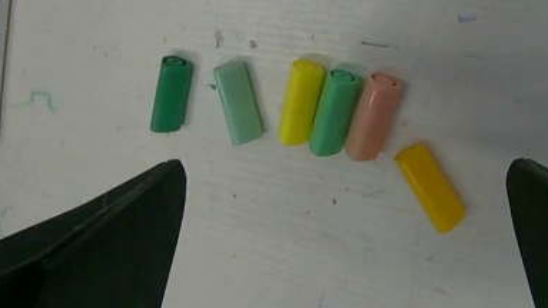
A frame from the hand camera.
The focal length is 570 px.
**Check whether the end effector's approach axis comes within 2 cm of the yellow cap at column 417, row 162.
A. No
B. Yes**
A. No

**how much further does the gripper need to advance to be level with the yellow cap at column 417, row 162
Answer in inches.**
0.8 in.

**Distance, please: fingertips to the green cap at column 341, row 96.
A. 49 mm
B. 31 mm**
A. 49 mm

